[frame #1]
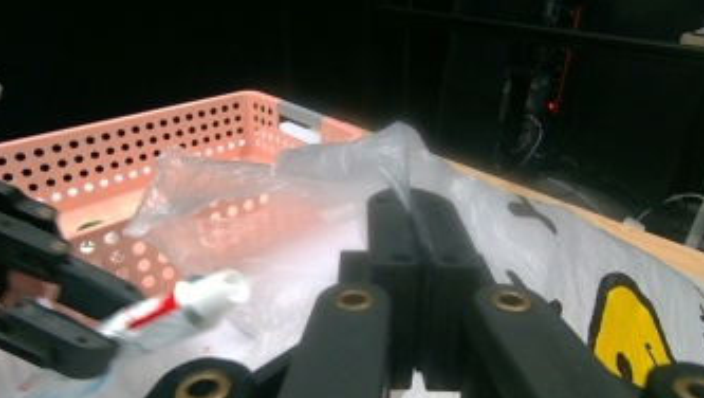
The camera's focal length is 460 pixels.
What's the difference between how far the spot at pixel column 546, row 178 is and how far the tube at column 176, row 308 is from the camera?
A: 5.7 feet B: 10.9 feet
A
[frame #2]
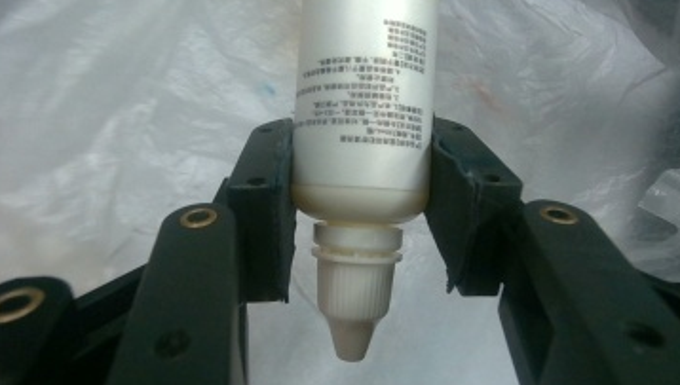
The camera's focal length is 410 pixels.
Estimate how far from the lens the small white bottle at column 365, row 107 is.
0.3 feet
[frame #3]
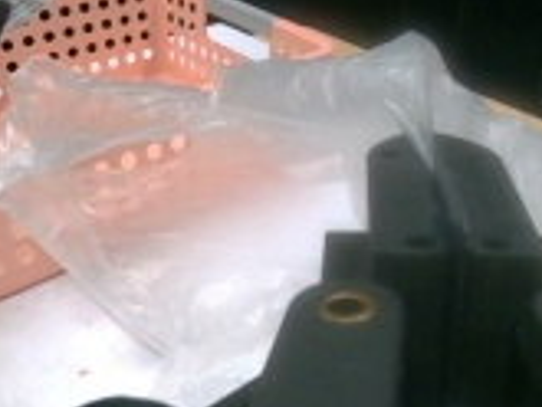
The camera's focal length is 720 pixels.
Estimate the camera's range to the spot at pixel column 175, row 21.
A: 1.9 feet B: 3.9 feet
A
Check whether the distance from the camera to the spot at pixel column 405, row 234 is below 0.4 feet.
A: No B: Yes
B
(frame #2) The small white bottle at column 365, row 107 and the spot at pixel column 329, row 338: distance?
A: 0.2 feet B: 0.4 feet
B
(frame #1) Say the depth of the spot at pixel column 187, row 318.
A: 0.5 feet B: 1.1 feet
A
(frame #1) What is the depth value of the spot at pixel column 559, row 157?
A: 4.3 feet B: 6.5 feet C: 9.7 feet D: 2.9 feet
B
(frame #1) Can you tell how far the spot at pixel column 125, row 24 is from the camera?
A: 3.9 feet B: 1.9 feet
A
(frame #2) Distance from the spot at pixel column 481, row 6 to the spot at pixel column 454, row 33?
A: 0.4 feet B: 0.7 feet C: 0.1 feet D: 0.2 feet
D
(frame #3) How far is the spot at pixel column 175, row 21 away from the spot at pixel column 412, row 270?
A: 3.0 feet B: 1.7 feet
B
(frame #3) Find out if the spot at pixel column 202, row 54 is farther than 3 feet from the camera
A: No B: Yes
A
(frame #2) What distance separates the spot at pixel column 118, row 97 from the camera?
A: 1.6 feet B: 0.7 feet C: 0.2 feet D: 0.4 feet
B
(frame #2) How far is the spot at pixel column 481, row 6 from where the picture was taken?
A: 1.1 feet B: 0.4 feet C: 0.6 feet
A
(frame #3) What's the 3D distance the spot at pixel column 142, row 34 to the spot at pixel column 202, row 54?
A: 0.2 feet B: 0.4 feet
A
